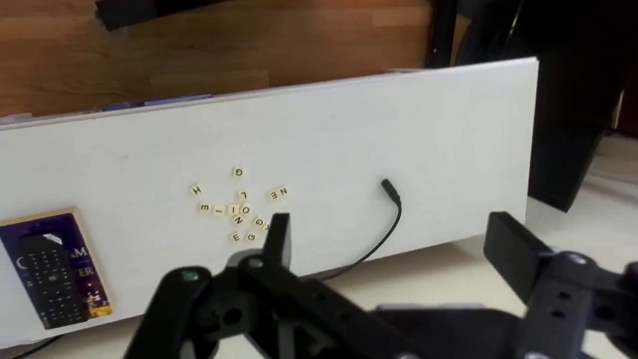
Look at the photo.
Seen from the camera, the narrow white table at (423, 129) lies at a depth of 681 mm.
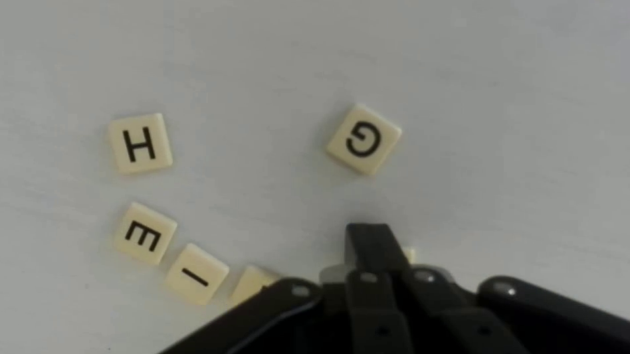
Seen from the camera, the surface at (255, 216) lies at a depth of 174 mm.
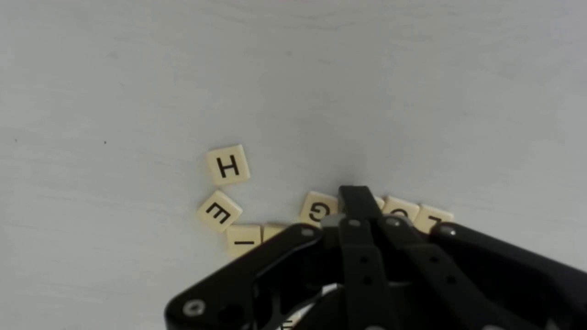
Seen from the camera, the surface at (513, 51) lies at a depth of 151 mm.
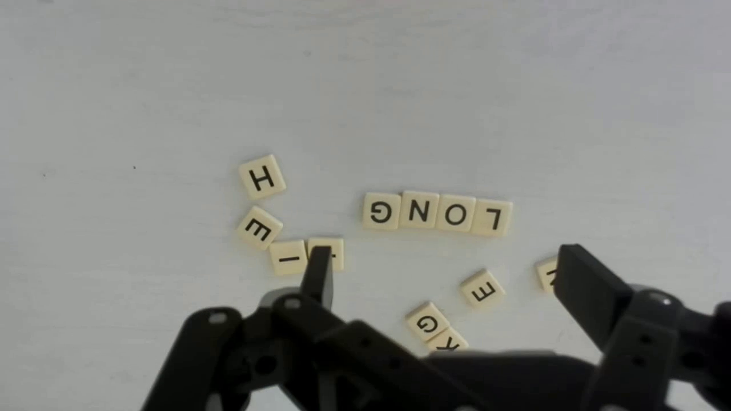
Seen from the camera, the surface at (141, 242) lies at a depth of 222 mm.
